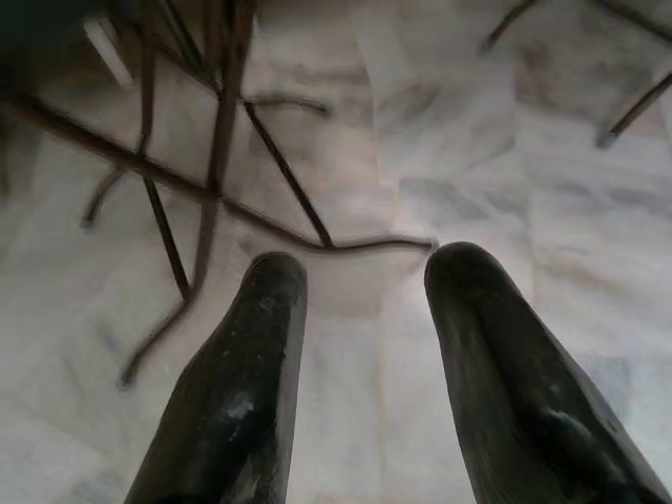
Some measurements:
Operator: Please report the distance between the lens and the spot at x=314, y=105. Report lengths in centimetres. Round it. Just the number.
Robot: 105
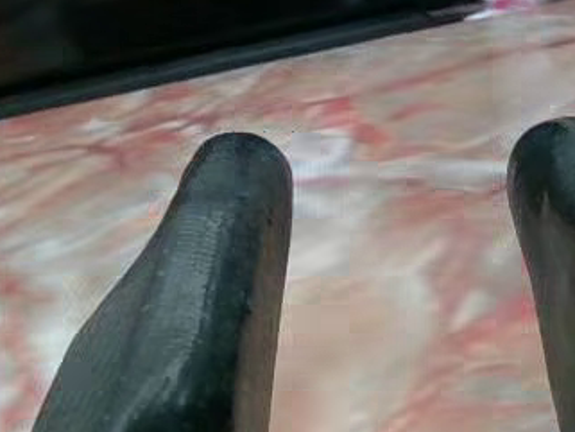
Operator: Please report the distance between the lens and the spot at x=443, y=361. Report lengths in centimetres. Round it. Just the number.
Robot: 31
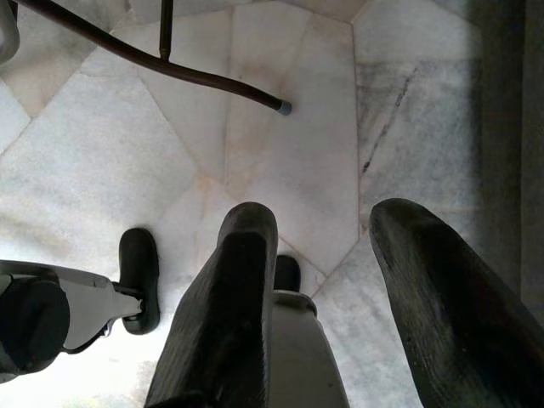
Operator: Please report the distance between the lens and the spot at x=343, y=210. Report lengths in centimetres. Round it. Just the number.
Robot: 64
